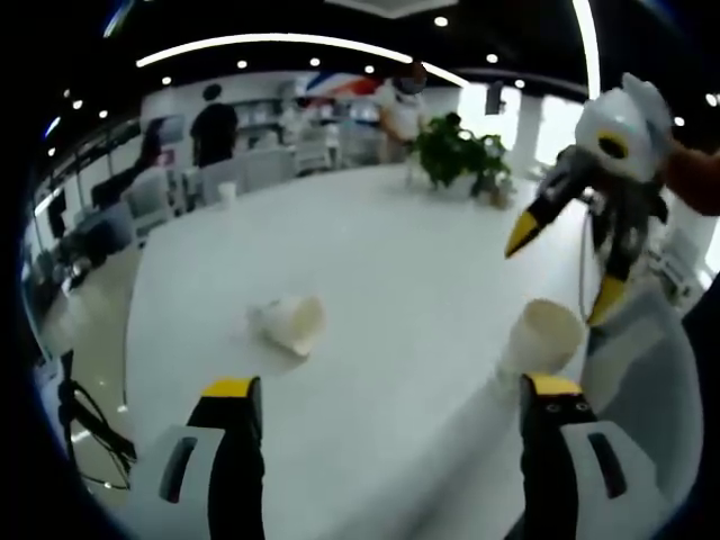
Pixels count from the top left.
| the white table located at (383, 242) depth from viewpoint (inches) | 21.3 |
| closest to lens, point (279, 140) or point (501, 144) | point (501, 144) |
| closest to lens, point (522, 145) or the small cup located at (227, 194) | small cup located at (227, 194) |
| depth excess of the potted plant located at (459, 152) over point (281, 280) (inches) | 11.8 |
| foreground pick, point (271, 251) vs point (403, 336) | point (403, 336) |
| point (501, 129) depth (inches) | 157.8 |
